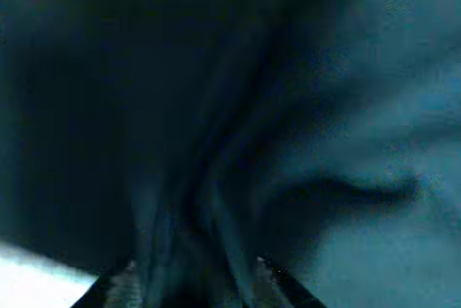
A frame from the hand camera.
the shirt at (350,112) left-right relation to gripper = right
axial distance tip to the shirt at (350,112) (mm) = 40
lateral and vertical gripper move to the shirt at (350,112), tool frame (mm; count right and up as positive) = [56, 38]
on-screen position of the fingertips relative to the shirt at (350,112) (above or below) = below
